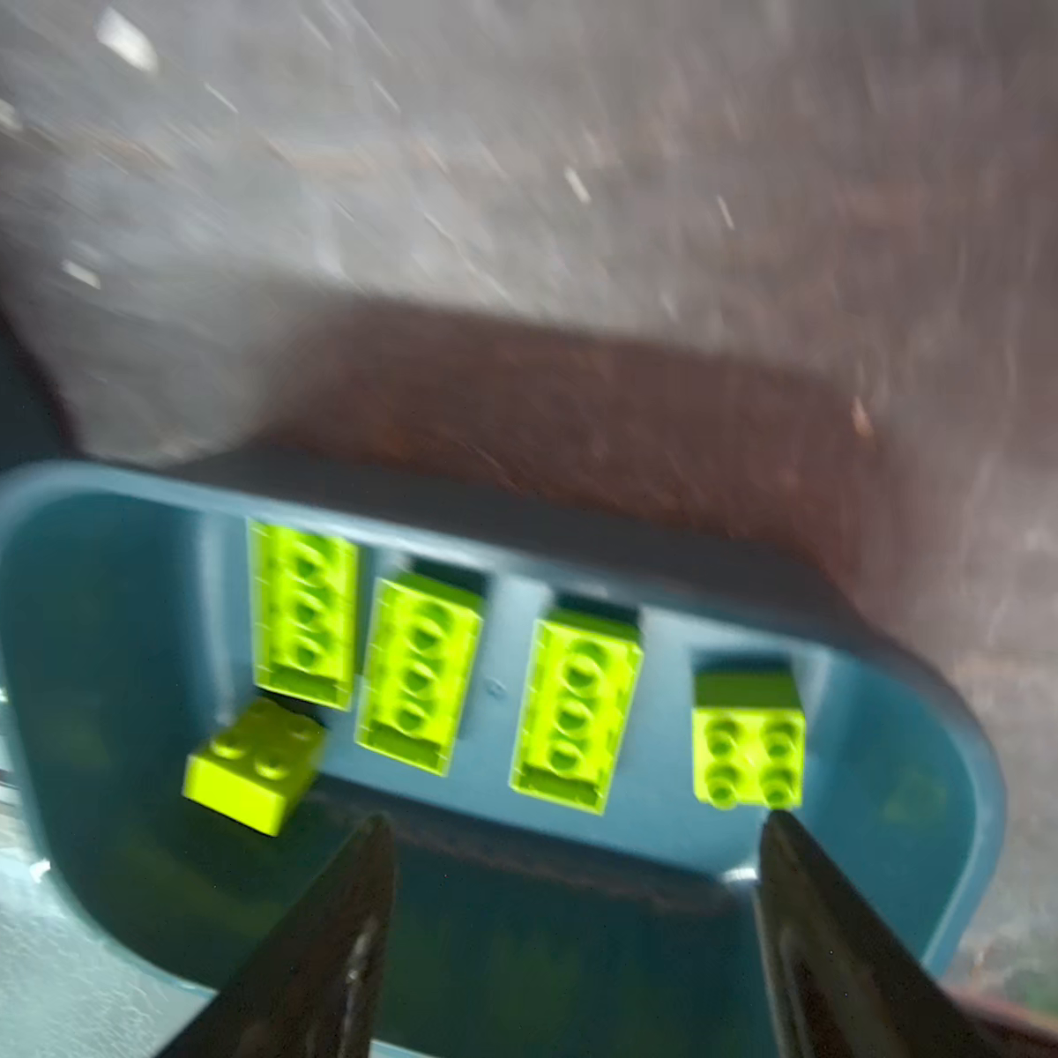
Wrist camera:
Question: Edge to edge, how wide is the lime green brick at pixel column 588, row 655 in millimetres? A rough figure will do.
Answer: 33 mm

Question: What is the distance between the camera and the lime green brick at pixel column 588, row 655 in millimetres? A rough figure will do.
Answer: 181 mm

Question: Would a ruler show the small lime brick at pixel column 747, row 718 as wider than 20 mm? Yes or no?
Answer: yes

Question: Give me the range from the camera to the small lime brick at pixel column 747, row 718. Report lengths in millimetres. A rough figure will do.
Answer: 176 mm

